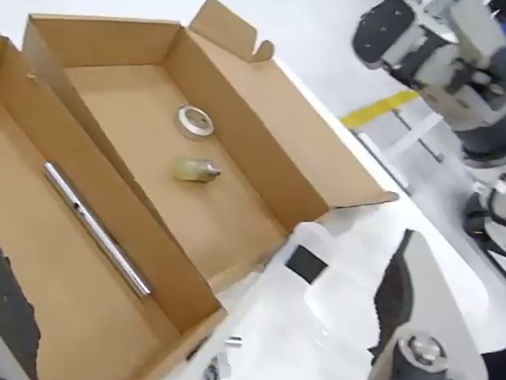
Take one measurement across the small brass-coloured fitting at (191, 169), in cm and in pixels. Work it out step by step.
Physical span ≈ 5.5 cm
Edge pixels: (173, 168), (220, 173)
Span in pixels = √((220 − 173)² + (173 − 168)²) = 47 px
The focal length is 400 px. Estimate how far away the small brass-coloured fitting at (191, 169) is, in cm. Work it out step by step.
Depth = focal length × physical span ÷ span in pixels = 400 × 5.5 ÷ 47 = 46.8 cm
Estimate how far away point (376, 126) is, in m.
2.55
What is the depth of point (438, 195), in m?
2.45
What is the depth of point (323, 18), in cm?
324.8
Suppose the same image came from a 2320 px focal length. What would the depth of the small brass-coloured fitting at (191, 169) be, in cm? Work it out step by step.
Depth = focal length × physical span ÷ span in pixels = 2320 × 5.5 ÷ 47 = 271.5 cm
